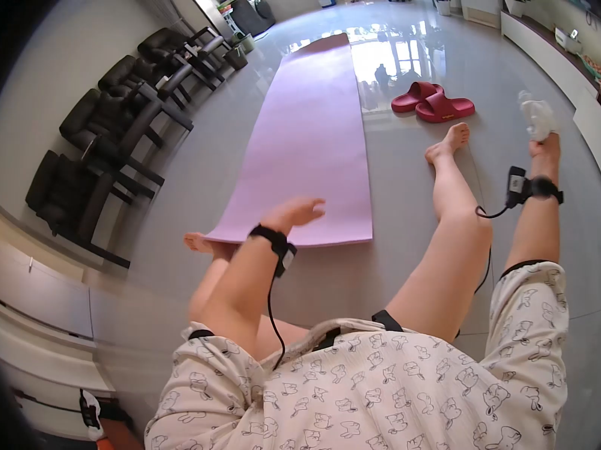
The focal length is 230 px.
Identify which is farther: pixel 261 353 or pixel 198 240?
pixel 198 240

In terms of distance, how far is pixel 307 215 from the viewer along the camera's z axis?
44.5 cm

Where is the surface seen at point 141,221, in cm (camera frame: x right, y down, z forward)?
(-124.1, -3.7, 148.4)

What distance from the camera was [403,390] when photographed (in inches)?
7.14

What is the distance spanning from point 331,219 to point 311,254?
0.116 m

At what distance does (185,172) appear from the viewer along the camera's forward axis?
151.5 centimetres

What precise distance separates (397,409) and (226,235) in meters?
0.695

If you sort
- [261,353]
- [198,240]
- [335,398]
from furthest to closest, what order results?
[198,240] → [261,353] → [335,398]

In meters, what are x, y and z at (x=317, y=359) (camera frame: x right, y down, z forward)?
(0.023, 0.211, 0.317)

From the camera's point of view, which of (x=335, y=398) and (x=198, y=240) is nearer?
(x=335, y=398)

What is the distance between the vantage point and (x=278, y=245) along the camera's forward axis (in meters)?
0.374

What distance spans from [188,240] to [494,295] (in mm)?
945

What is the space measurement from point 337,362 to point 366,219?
451 mm

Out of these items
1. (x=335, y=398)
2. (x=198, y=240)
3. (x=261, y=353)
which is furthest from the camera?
(x=198, y=240)

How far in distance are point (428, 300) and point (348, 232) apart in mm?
308

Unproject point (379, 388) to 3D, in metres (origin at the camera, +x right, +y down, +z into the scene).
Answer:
(0.088, 0.192, 0.208)

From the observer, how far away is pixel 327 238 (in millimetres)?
644

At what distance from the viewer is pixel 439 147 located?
63.7 centimetres

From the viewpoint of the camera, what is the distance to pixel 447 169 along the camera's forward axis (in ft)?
1.826

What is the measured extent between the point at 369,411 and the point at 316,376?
109 mm

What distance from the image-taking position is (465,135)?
0.607 m

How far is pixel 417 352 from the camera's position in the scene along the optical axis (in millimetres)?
230
